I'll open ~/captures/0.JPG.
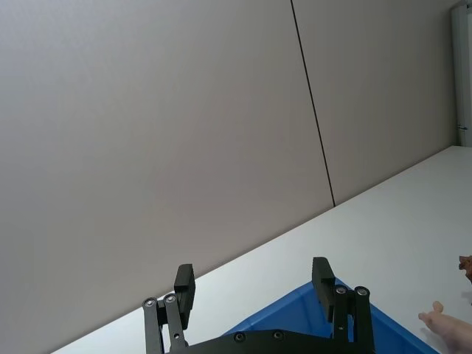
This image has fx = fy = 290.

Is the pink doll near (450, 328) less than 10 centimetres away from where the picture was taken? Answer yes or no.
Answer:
No.
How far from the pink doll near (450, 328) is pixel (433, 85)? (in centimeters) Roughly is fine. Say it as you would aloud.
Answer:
Sixty-four centimetres.
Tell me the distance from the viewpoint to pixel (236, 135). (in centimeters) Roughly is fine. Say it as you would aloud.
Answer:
Fifty-six centimetres.
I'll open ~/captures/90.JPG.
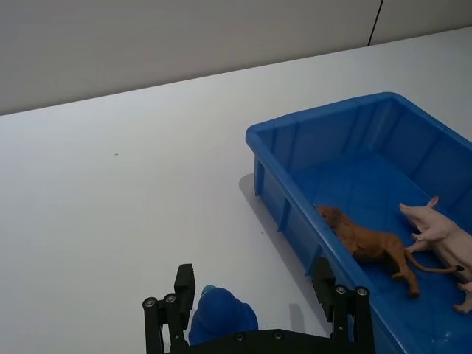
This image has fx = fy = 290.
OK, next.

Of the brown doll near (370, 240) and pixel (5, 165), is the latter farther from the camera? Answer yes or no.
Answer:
Yes.
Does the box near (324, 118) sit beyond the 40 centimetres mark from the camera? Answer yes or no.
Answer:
No.
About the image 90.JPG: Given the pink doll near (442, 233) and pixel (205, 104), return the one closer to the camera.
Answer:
The pink doll near (442, 233).
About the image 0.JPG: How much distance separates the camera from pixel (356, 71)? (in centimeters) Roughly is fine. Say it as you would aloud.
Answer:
Sixty-four centimetres.
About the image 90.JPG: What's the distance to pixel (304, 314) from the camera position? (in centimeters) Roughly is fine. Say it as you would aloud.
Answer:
Twenty-one centimetres.
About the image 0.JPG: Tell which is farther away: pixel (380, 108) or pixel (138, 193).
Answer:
Pixel (380, 108).
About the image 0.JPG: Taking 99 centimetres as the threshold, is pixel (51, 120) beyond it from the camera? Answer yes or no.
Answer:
No.
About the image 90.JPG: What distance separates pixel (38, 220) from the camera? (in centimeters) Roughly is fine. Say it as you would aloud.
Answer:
Twenty-six centimetres.
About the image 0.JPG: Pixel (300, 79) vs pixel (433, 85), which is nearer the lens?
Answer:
Pixel (300, 79).
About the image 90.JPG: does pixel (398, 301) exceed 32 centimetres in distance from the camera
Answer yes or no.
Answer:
No.
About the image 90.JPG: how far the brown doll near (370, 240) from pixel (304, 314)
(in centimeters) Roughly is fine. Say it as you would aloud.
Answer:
Eight centimetres.
